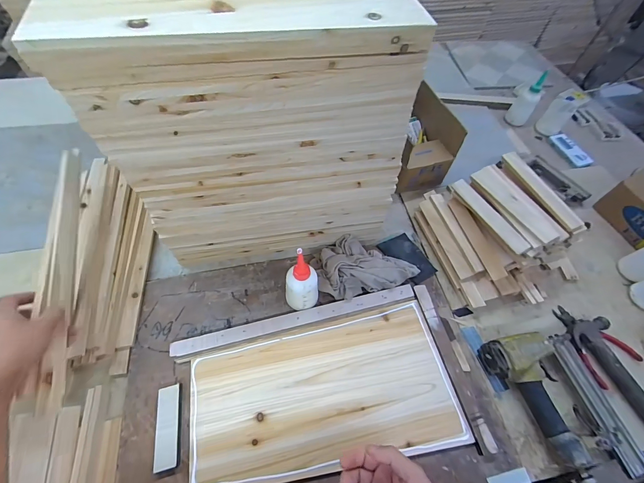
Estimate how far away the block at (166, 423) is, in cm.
46.5
